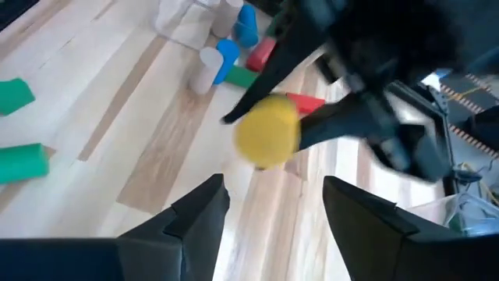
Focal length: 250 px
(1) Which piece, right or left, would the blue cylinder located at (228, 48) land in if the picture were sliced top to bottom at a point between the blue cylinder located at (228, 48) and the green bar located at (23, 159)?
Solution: Right
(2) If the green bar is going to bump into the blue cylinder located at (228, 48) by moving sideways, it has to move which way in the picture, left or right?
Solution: Right
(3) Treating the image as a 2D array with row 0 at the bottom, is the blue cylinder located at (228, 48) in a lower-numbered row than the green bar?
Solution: No
